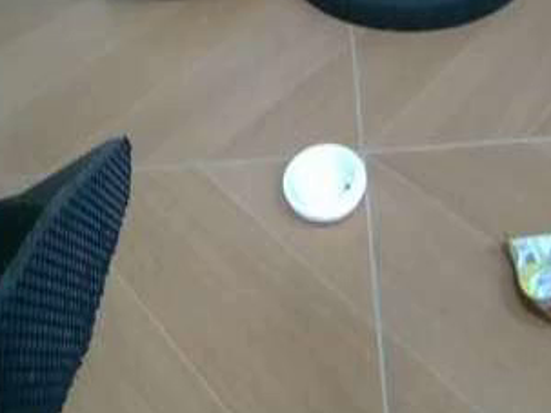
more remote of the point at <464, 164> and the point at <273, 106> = the point at <273, 106>
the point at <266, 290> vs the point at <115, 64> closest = the point at <266, 290>
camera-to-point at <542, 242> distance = 58cm
